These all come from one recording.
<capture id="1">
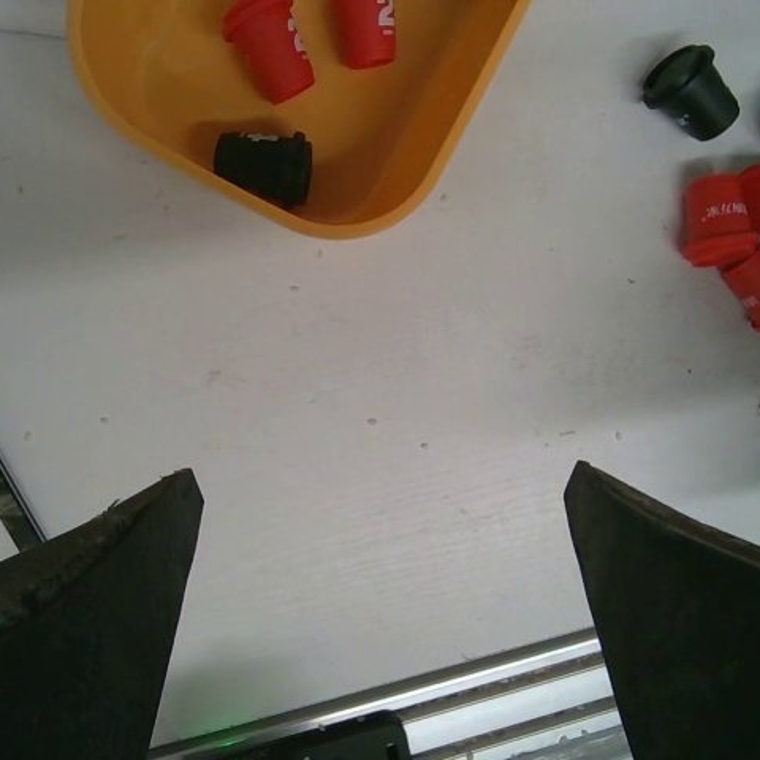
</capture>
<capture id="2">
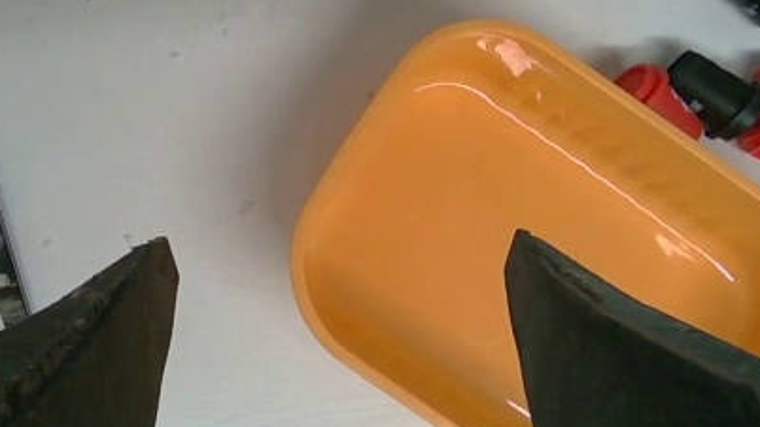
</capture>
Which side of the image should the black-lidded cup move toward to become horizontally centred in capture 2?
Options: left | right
left
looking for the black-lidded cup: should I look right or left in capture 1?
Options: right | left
right
